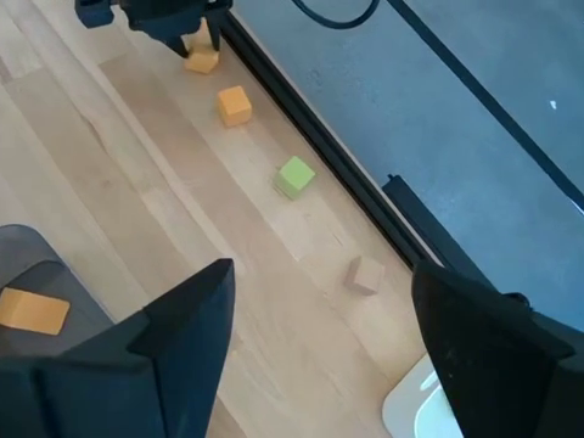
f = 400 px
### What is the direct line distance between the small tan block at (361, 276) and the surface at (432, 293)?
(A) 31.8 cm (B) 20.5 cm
(A)

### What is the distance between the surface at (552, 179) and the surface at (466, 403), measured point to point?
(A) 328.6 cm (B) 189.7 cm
(B)

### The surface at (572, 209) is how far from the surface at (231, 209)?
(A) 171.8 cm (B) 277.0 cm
(A)

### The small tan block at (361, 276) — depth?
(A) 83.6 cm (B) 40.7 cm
(B)

